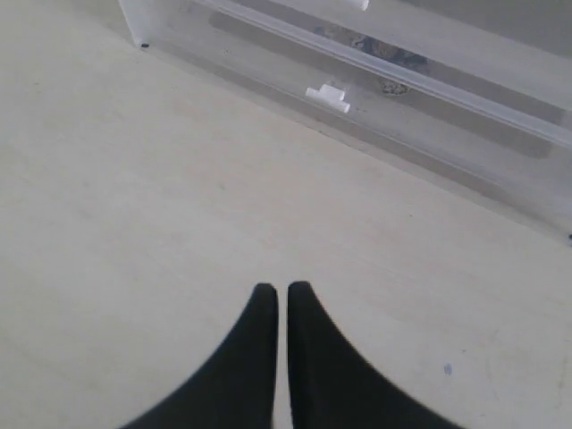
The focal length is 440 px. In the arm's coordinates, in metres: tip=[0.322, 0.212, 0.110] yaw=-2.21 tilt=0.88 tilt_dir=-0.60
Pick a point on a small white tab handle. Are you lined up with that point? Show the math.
Small white tab handle: at (328, 96)
Where the gripper would land, going straight down: (286, 378)
Gap right in the picture: about 0.026 m
Gap up in the picture: about 0.161 m
Picture right, in the arm's axes = (cos(yaw), sin(yaw)) = (cos(-2.21), sin(-2.21)) = (-0.597, -0.803)
Picture up, in the arm's axes = (-sin(yaw), cos(yaw)) = (0.803, -0.597)
Move = gap right * picture right + gap up * picture up = 0.026 * (-0.597, -0.803) + 0.161 * (0.803, -0.597) = (0.114, -0.117) m
Target = tip + move = (0.322, 0.212) + (0.114, -0.117) = (0.436, 0.095) m
Distance to move = sqrt(0.114^2 + (-0.117)^2) = 0.163 m
Lined up (within 0.02 m)? 0.163 >= 0.02, so no
